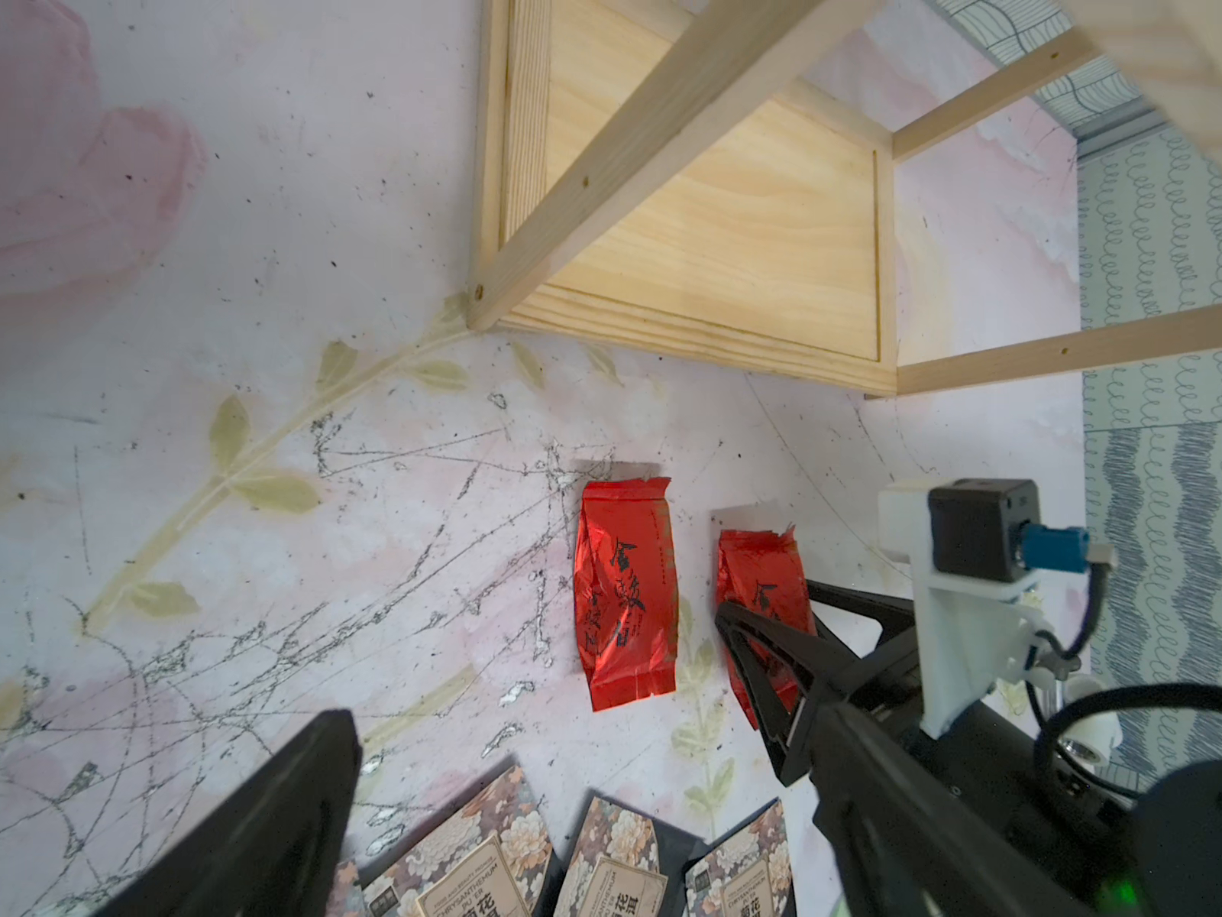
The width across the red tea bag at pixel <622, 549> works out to 53 millimeters.
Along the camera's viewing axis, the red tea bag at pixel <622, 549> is 252 millimeters out.
